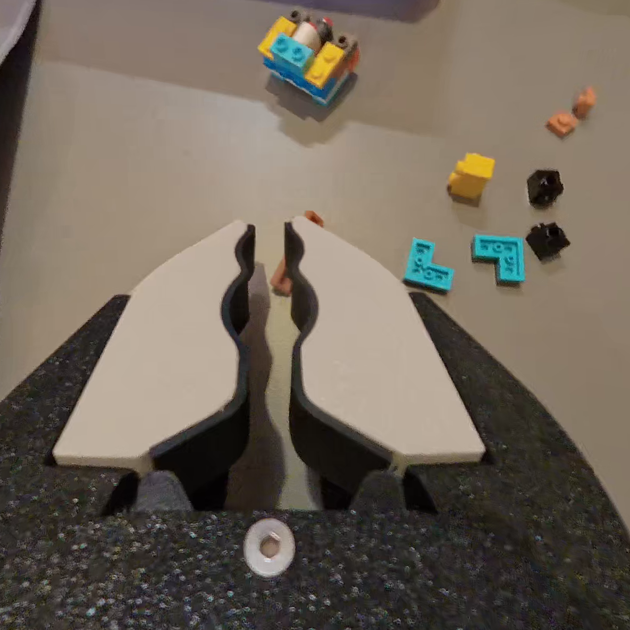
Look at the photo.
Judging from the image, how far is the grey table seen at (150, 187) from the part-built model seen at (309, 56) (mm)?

82mm

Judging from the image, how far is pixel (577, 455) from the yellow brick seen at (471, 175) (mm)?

108mm

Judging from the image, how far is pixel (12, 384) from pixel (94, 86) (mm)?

133mm

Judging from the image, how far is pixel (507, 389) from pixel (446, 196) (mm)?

106mm

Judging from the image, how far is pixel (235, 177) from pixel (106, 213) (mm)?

55mm

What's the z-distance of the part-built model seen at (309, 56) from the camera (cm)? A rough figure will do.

15cm

